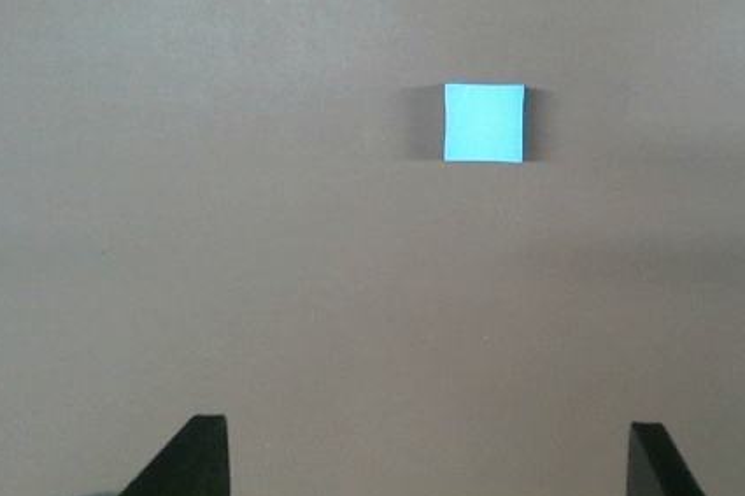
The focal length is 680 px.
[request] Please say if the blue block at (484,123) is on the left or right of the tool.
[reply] right
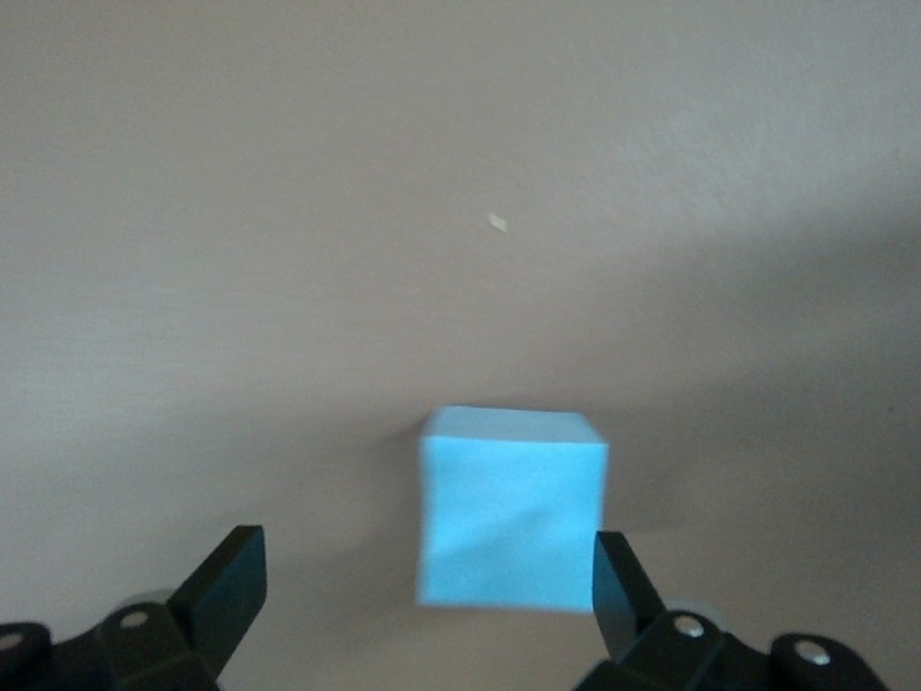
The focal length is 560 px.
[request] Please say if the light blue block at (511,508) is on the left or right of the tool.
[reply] right
